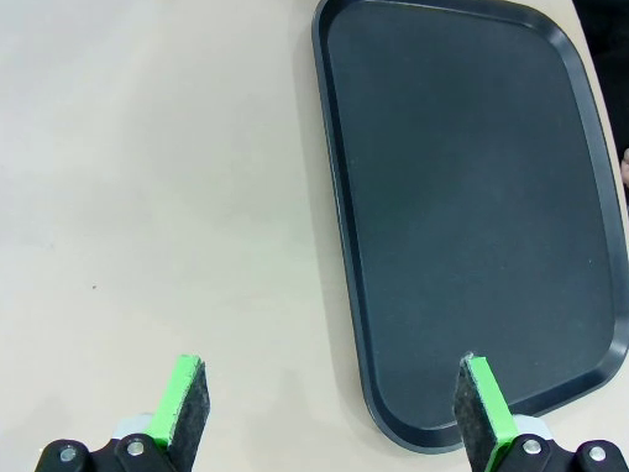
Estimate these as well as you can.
The spot at x=169, y=465 appears at a camera distance of 84 millimeters.
The Euclidean distance from the spot at x=95, y=147 to the spot at x=418, y=153 measures 217 millimeters.
The estimated depth of the spot at x=588, y=173 from the camera is 345 millimeters.
From the lens, the spot at x=95, y=147 is about 255 millimeters away.
The Euclidean distance from the spot at x=169, y=465 to the spot at x=375, y=396 measures 201 millimeters.
